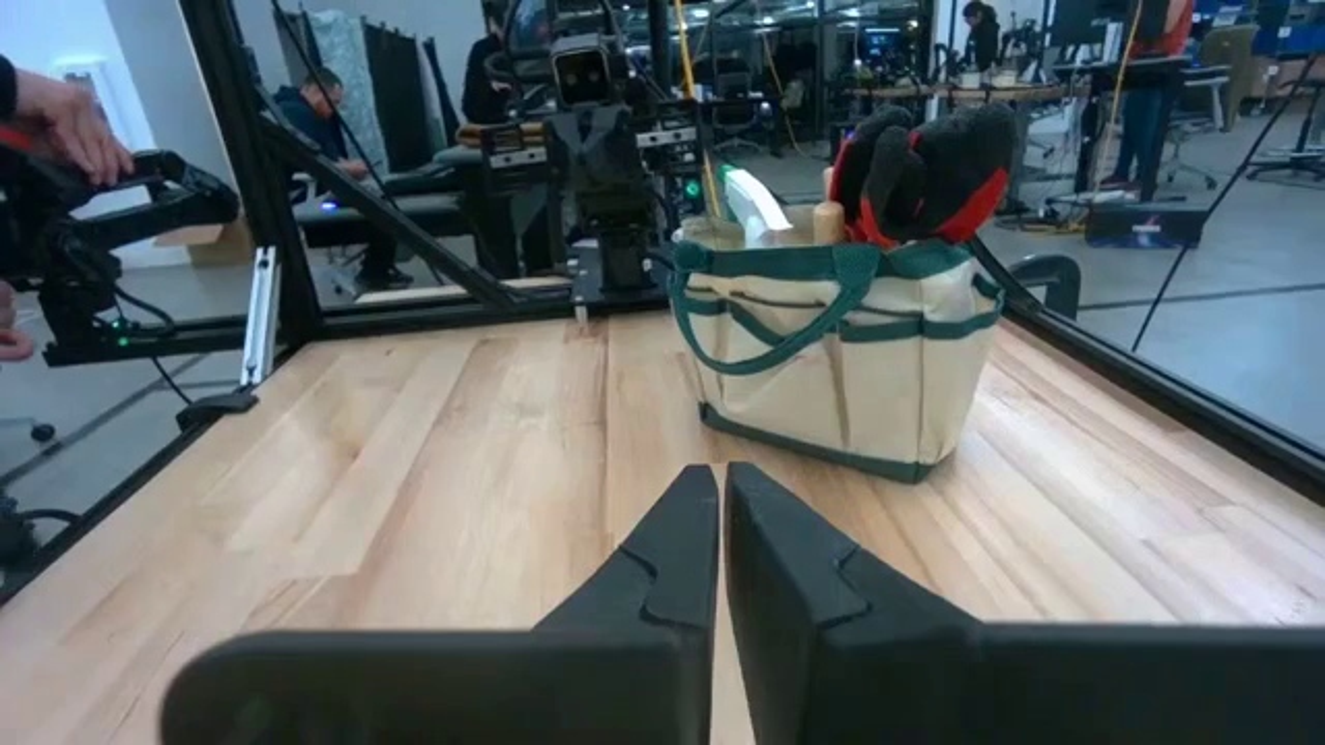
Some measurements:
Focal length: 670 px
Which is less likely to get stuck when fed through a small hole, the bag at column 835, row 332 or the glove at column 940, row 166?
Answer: the glove
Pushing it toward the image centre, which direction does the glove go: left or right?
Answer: left
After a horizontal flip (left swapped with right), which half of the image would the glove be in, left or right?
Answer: left
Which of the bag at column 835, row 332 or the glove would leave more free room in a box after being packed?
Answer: the glove
